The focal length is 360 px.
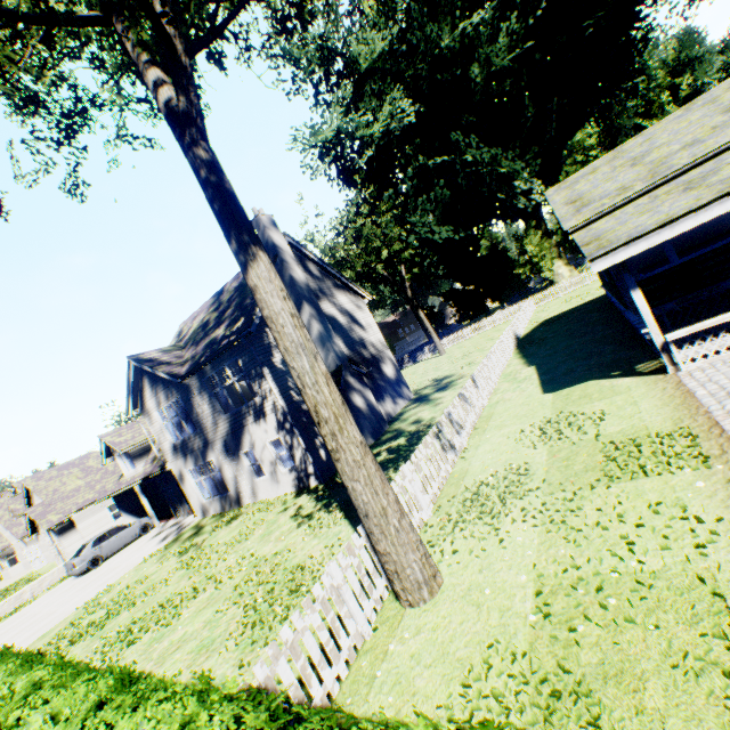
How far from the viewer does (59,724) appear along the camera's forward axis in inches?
170

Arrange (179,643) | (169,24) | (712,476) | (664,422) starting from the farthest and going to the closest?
(179,643)
(664,422)
(712,476)
(169,24)

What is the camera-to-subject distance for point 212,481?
755 inches

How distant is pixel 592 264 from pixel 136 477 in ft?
84.4

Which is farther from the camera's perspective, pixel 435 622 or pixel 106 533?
pixel 106 533

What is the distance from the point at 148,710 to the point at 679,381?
11103mm

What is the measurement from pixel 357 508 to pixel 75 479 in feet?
124

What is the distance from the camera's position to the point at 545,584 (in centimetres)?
500

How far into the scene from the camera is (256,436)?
16.3 m

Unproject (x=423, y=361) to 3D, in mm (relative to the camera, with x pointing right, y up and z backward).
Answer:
(6830, 464, -42438)

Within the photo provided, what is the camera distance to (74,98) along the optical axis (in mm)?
12156

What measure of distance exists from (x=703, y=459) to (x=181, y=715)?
754 centimetres

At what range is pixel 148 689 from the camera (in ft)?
13.3

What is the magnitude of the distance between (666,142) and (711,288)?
5.68m

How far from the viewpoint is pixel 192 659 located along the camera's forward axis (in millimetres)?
7516

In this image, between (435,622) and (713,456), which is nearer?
(435,622)

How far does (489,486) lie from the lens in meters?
8.09

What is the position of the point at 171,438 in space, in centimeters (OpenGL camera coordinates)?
(-1049, -399, -1981)

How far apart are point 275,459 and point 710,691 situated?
577 inches

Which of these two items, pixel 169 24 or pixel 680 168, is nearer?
pixel 169 24

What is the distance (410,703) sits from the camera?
4359 mm

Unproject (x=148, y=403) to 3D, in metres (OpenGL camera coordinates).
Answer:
(-11.63, -2.06, -19.64)

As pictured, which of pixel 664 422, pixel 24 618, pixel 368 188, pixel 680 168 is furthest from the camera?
pixel 368 188
